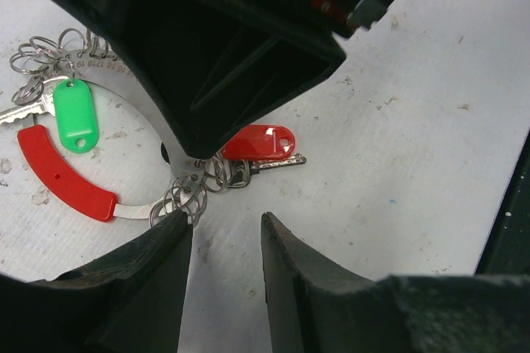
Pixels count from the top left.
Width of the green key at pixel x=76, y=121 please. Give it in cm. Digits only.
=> 2.3
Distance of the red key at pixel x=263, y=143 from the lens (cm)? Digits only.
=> 18.5
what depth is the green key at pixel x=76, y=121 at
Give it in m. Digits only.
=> 0.191
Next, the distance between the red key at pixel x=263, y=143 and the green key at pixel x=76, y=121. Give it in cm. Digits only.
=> 11.3
